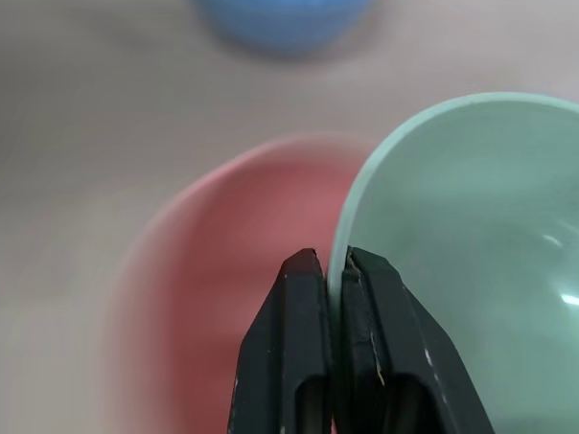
the point at (288, 302) distance from lens: 0.067 meters
the point at (540, 171) behind the point at (330, 326) (depth): 0.045 meters
the point at (358, 369) distance from lens: 0.061 meters
